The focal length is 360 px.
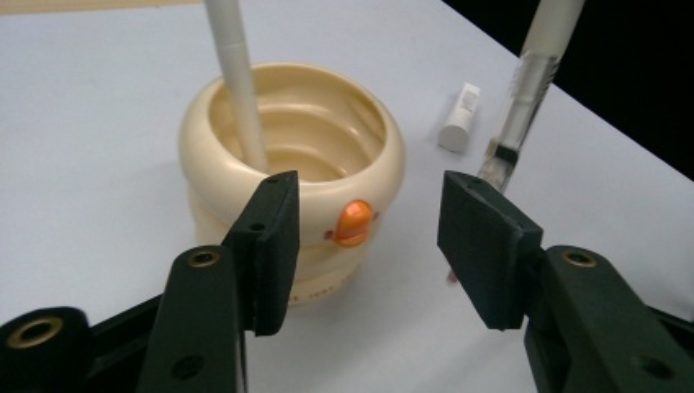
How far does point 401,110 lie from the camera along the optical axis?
342 millimetres

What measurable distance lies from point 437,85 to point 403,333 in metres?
0.275

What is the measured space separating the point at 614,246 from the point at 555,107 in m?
0.192

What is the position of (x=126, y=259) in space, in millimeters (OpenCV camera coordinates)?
(-124, 36, 200)

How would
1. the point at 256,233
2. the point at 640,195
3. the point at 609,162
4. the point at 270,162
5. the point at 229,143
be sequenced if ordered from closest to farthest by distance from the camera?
the point at 256,233 < the point at 229,143 < the point at 270,162 < the point at 640,195 < the point at 609,162

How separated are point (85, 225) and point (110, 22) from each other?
0.231 meters

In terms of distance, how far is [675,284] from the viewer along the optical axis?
279mm

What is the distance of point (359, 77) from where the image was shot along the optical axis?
361 millimetres

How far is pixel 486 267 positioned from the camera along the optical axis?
0.085 metres

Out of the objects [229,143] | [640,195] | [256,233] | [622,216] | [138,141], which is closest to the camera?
[256,233]

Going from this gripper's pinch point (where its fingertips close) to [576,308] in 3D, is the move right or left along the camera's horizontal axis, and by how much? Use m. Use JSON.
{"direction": "right", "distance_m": 0.027}

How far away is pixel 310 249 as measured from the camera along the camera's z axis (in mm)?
147

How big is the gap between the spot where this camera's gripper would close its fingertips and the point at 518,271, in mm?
46

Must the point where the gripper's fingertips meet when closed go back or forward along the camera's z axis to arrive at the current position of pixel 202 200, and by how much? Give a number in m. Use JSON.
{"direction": "forward", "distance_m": 0.032}

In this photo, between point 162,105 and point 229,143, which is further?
point 162,105

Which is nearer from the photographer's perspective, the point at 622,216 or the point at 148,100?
the point at 148,100

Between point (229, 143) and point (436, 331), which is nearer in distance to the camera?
point (229, 143)

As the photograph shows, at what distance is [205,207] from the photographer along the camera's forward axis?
14.4 centimetres

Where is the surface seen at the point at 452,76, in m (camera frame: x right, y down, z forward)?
(0.123, -0.137, 0.405)

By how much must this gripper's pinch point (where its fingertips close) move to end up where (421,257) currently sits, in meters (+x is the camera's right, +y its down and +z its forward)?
(0.041, 0.036, 0.130)

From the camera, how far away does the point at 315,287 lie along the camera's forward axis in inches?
7.17

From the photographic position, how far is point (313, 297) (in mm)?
187

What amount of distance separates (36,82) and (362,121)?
259 mm

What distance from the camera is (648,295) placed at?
0.871 feet

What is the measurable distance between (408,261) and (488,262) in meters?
0.158

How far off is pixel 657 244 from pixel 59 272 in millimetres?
438

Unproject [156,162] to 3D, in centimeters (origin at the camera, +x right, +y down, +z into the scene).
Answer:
(-13.1, -2.3, 24.4)
